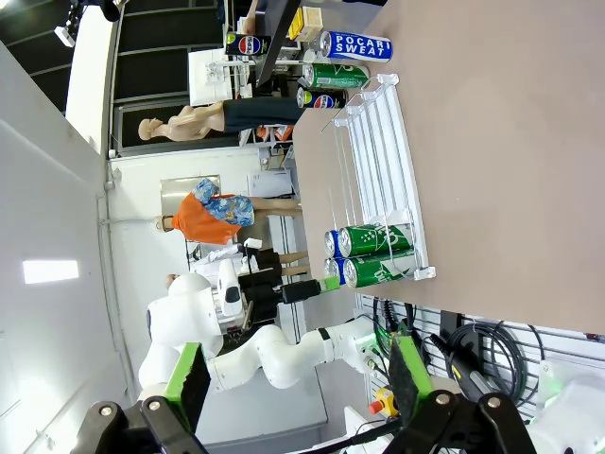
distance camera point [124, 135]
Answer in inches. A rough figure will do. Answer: about 163 in
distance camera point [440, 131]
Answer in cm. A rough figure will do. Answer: about 50 cm
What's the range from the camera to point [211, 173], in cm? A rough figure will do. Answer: about 451 cm
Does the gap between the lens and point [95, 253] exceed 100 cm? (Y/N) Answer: Y
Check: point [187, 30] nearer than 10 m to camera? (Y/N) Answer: Y
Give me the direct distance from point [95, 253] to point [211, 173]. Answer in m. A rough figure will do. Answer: about 1.87 m
